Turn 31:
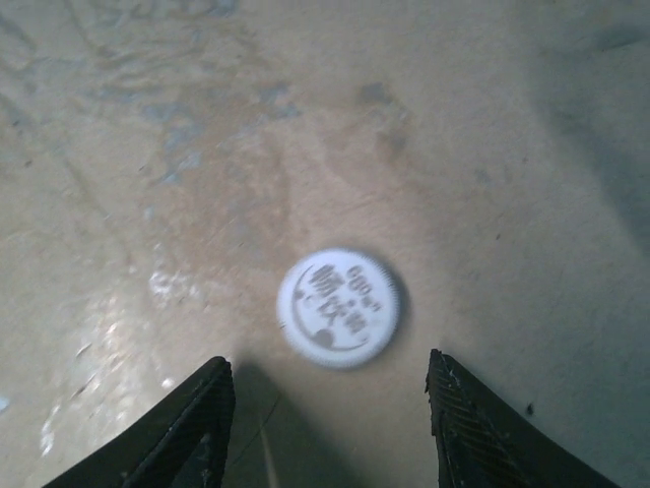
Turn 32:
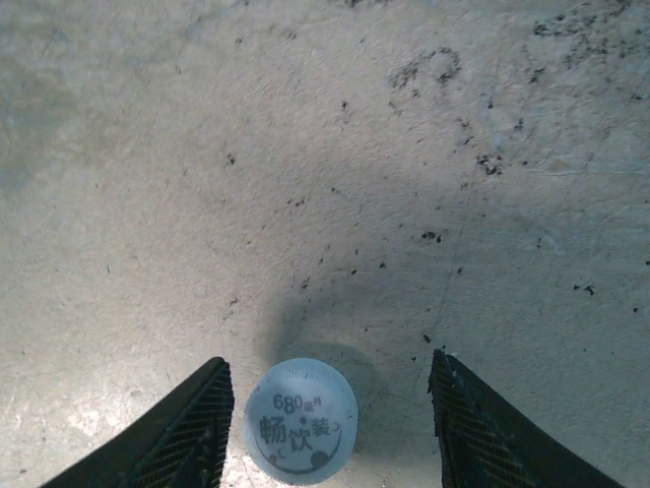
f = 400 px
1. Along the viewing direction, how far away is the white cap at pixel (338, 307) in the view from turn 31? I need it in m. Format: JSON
{"estimate_m": 0.106}
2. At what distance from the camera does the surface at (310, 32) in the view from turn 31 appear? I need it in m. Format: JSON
{"estimate_m": 0.135}
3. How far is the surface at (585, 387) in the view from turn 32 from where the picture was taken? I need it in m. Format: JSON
{"estimate_m": 0.106}
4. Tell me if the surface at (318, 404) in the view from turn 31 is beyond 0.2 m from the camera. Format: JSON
{"estimate": false}
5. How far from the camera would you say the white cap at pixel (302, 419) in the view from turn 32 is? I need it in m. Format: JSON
{"estimate_m": 0.096}
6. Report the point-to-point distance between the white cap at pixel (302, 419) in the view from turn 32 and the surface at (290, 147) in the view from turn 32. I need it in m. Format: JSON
{"estimate_m": 0.073}
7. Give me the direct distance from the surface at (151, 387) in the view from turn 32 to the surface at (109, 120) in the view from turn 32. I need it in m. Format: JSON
{"estimate_m": 0.081}
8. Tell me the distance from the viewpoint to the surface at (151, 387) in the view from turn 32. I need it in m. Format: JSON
{"estimate_m": 0.114}
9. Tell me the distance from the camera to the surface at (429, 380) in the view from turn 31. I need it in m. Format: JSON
{"estimate_m": 0.097}
